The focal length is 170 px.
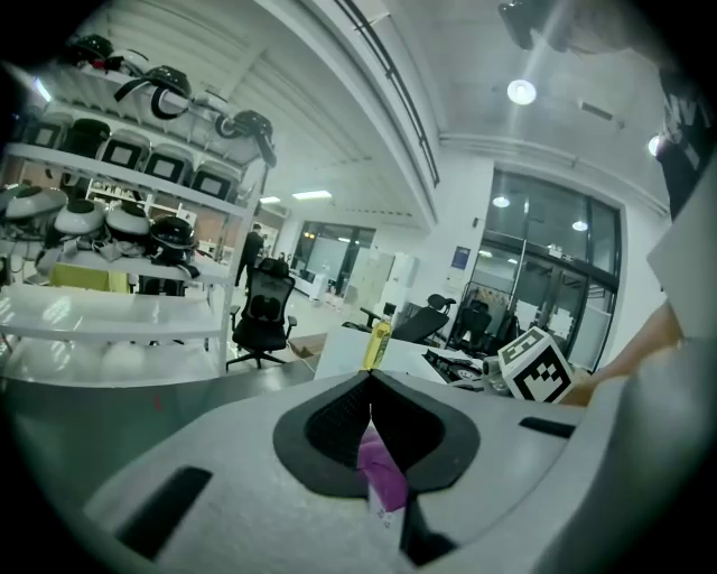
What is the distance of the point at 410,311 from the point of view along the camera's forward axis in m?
3.533

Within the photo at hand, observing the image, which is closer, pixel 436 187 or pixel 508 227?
pixel 508 227

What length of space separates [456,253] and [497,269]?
933 mm

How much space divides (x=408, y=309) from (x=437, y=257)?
1.274 metres

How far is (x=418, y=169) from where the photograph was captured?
6.680 ft

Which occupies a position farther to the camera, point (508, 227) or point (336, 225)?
point (336, 225)

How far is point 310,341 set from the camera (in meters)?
2.338

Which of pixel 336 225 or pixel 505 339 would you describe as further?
pixel 336 225

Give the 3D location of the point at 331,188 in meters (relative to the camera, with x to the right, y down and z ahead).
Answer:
(-0.780, -2.232, 3.449)

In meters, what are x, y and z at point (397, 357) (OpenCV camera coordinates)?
(0.118, 0.261, 0.610)

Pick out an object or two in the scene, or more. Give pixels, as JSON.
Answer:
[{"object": "cloth", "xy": [381, 477]}]

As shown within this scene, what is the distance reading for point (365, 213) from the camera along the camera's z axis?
14.327 ft

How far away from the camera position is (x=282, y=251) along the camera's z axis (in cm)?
548.5

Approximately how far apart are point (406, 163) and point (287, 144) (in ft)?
6.159

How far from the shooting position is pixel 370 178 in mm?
2693

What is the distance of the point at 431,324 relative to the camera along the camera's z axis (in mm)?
1313

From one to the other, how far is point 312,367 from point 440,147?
540.3 centimetres

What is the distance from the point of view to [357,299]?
147.51 inches
